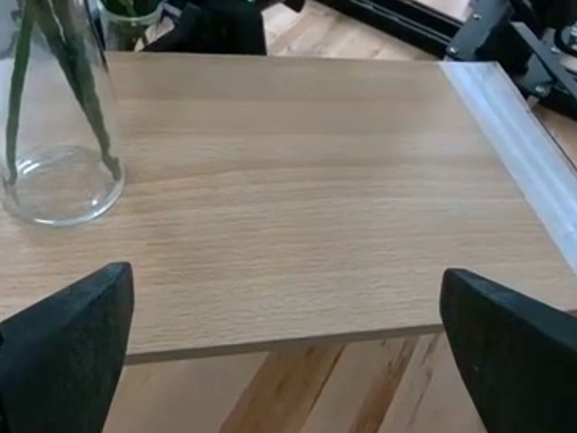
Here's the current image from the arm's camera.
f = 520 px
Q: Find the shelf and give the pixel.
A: (278, 200)
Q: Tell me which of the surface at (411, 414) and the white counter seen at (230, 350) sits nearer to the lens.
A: I don't see the white counter anywhere in the frame.
